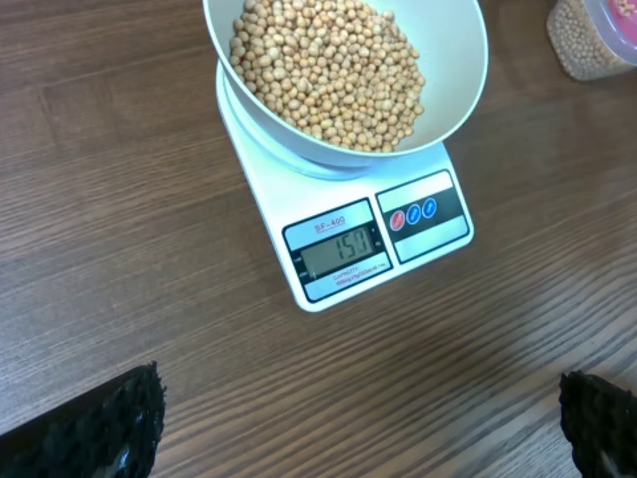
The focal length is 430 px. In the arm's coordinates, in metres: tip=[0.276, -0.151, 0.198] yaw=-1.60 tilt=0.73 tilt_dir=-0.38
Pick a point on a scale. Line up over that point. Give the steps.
Scale: at (372, 246)
Spot straight below the gripper: (277, 352)
Error right in the picture ≈ 0.062 m
Error up in the picture ≈ 0.075 m
Picture right, in the arm's axes = (cos(yaw), sin(yaw)) = (cos(-1.60), sin(-1.60)) = (-0.029, -1.000)
Picture up, in the arm's axes = (-sin(yaw), cos(yaw)) = (1.000, -0.029)
Move = error right × picture right + error up × picture up = 0.062 × (-0.029, -1.000) + 0.075 × (1.000, -0.029) = (0.073, -0.064) m
Target = tip + move = (0.276, -0.151) + (0.073, -0.064) = (0.349, -0.215) m
Distance to move = √(0.073² + (-0.064)²) = 0.097 m
Lined up already (within 0.02 m)? 0.097 ≥ 0.02, so no
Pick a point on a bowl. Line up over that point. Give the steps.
Bowl: at (457, 92)
Spot straight below the gripper: (277, 352)
Error right in the picture ≈ 0.097 m
Error up in the picture ≈ 0.166 m
Picture right, in the arm's axes = (cos(yaw), sin(yaw)) = (cos(-1.60), sin(-1.60)) = (-0.029, -1.000)
Picture up, in the arm's axes = (-sin(yaw), cos(yaw)) = (1.000, -0.029)
Move = error right × picture right + error up × picture up = 0.097 × (-0.029, -1.000) + 0.166 × (1.000, -0.029) = (0.163, -0.102) m
Target = tip + move = (0.276, -0.151) + (0.163, -0.102) = (0.439, -0.253) m
Distance to move = √(0.163² + (-0.102)²) = 0.192 m
Lined up already (within 0.02 m)? 0.192 ≥ 0.02, so no
